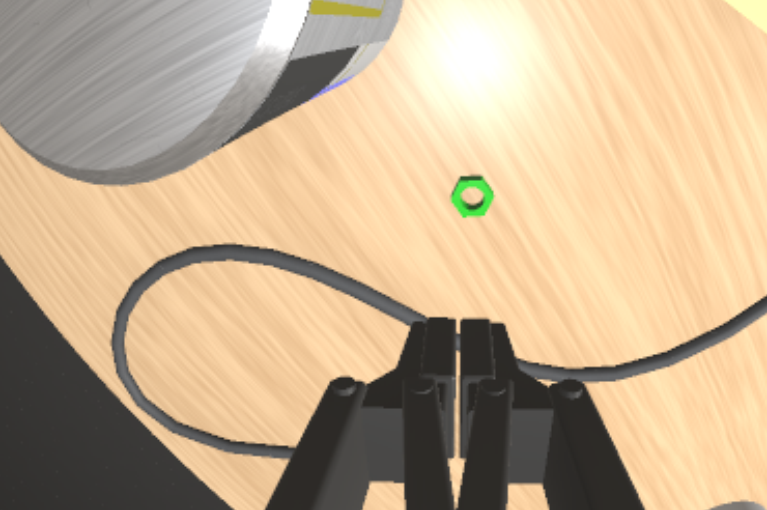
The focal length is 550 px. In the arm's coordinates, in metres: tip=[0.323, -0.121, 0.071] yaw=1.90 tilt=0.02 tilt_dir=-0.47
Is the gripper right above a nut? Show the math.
Nut: pixel (471, 208)
Where the gripper would land: (462, 248)
Gap right in the picture ≈ 0.003 m
Gap up in the picture ≈ 0.017 m
Picture right, in the arm's axes = (cos(yaw), sin(yaw)) = (cos(1.90), sin(1.90)) = (-0.323, 0.946)
Picture up, in the arm's axes = (-sin(yaw), cos(yaw)) = (-0.946, -0.323)
Move = gap right · picture right + gap up · picture up = 0.003 · (-0.323, 0.946) + 0.017 · (-0.946, -0.323) = (-0.017, -0.003) m
New position = tip + move = (0.323, -0.121) + (-0.017, -0.003) = (0.306, -0.124) m
Distance to move = √((-0.017)² + (-0.003)²) = 0.017 m
Lined up (within 0.02 m)? 0.017 < 0.02, so yes
